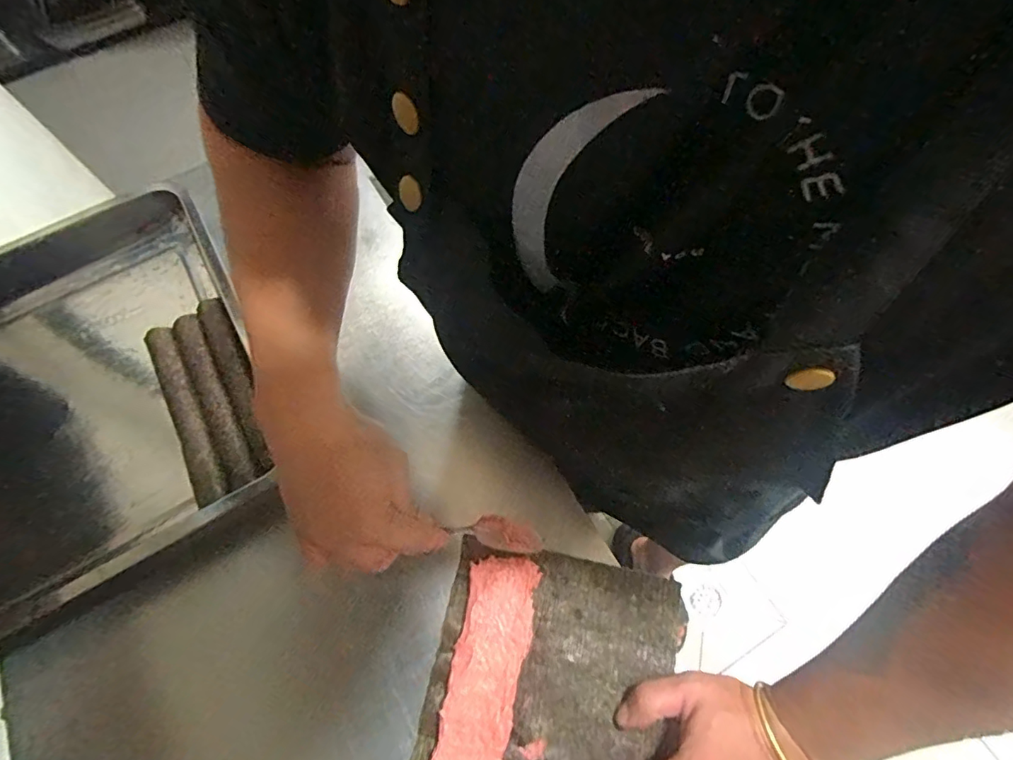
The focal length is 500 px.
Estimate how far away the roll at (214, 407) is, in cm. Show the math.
Endpoints: (196, 314), (256, 477)
Physical size ~ 16.8 cm
Size in pixels = sqrt((256 - 196)**2 + (477 - 314)**2) = 174 px
Distance from the camera = focal length * physical size / size in pixels = 500 * 16.8 / 174 = 48.3 cm
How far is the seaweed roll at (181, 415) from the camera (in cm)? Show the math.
Endpoints: (158, 327), (214, 501)
Physical size ~ 17.5 cm
Size in pixels = sqrt((214 - 158)**2 + (501 - 327)**2) = 183 px
Distance from the camera = focal length * physical size / size in pixels = 500 * 17.5 / 183 = 47.8 cm
